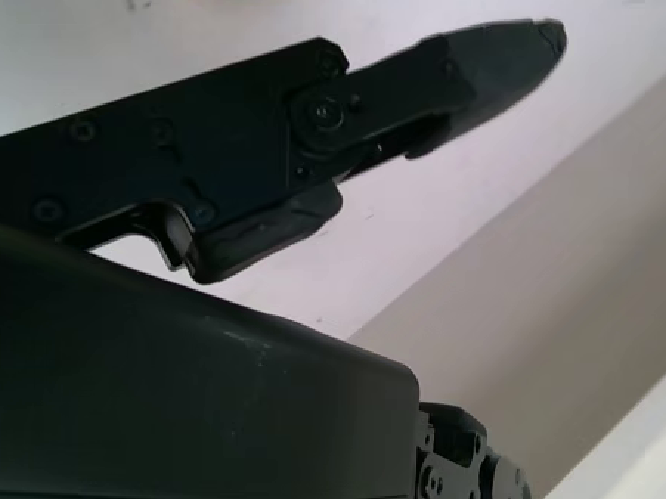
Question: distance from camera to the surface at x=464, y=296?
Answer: 70.6 cm

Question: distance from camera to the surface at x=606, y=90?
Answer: 67.0 cm

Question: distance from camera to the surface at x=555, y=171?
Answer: 74.0 cm

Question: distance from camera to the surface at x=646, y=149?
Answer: 74.1 cm

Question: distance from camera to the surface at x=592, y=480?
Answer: 62.2 cm

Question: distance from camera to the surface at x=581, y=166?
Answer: 74.0 cm

